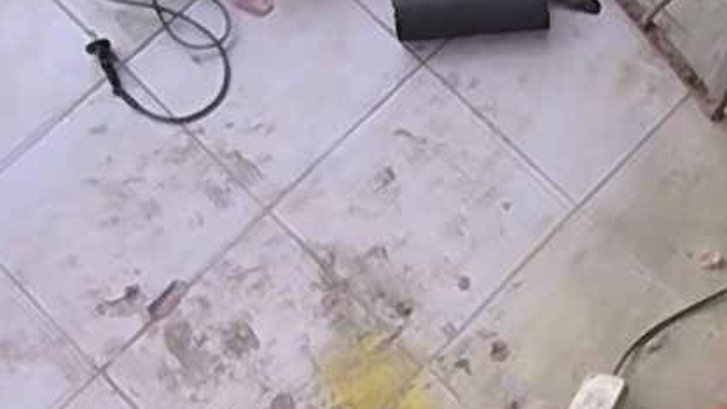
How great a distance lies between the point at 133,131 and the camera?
1470 millimetres

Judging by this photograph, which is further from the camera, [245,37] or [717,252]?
[245,37]

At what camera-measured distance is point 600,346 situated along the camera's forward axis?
1317 mm

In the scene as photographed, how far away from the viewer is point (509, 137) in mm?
1388

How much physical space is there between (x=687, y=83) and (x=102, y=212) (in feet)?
2.852

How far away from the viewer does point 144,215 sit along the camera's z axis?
1428 millimetres

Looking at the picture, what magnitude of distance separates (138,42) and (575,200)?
2.239 feet

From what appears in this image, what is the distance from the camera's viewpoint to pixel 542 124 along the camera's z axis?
1389 millimetres

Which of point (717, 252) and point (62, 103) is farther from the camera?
point (62, 103)

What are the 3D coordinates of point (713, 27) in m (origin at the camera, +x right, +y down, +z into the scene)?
(0.523, -0.265, 1.402)

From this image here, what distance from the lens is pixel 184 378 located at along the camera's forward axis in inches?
53.64

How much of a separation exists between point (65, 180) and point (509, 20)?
688 mm

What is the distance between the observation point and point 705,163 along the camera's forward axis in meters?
1.356

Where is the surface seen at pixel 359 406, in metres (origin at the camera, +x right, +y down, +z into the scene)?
(-0.005, 0.274, 1.328)

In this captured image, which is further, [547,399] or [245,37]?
[245,37]

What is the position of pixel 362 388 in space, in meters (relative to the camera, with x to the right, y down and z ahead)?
(0.000, 0.251, 1.332)

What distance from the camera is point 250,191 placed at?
4.625 feet

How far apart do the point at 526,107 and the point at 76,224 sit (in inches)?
26.40

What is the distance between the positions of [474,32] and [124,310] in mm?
635

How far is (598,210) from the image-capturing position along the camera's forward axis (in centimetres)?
135.3

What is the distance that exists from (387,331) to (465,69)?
396 millimetres
